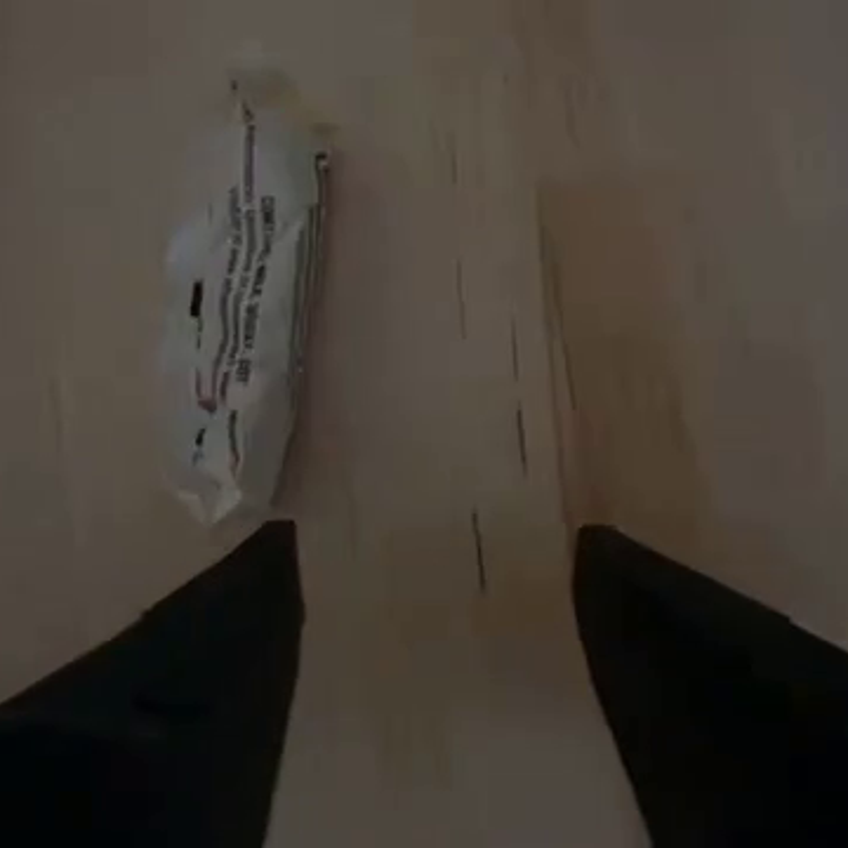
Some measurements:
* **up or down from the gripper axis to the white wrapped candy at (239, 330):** up
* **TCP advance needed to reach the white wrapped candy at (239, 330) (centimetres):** 3.2
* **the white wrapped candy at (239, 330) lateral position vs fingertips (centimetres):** left: 3.4
